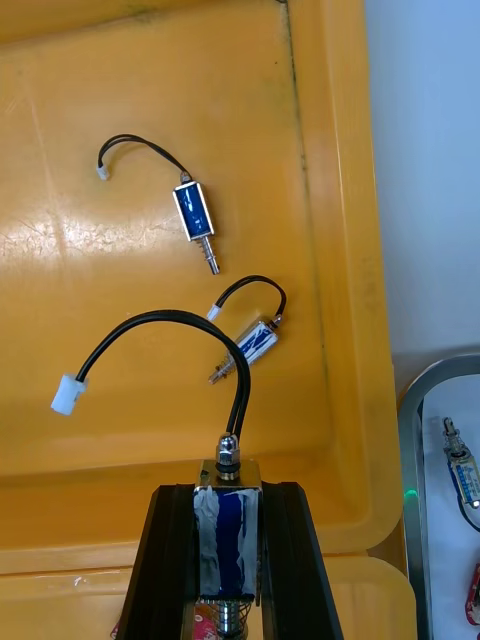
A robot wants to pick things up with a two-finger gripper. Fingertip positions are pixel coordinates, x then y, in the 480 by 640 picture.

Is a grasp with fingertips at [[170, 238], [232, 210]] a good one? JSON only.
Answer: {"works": true}

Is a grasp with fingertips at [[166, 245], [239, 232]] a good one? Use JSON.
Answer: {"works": true}

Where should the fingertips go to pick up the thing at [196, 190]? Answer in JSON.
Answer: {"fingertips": [[169, 232], [230, 210]]}

